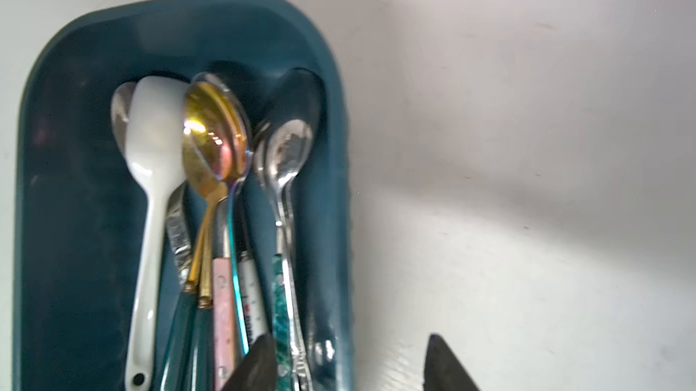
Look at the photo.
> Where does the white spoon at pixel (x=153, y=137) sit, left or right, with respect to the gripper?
Left.
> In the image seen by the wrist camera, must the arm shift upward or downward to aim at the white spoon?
Up.
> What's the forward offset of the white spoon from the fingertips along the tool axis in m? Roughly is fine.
0.11 m.
